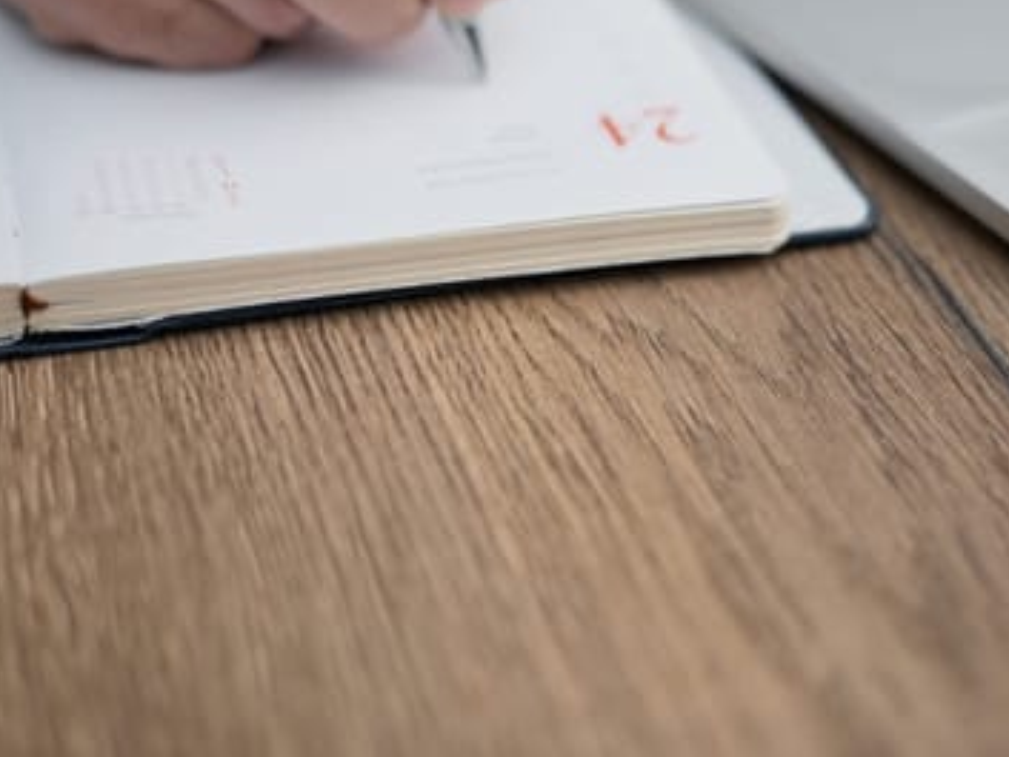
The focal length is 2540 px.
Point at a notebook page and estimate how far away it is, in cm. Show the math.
Location: (390, 115)
Opposite edges: (18, 184), (698, 58)
Size in the image = sqrt((698 - 18)^2 + (184 - 58)^2) = 692 px
True size ≈ 12.1 cm
Distance from the camera = focal length * true size / size in the image = 2540 * 12.1 / 692 = 44.4 cm
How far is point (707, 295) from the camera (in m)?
0.431
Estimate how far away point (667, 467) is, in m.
0.398
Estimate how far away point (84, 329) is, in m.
0.410
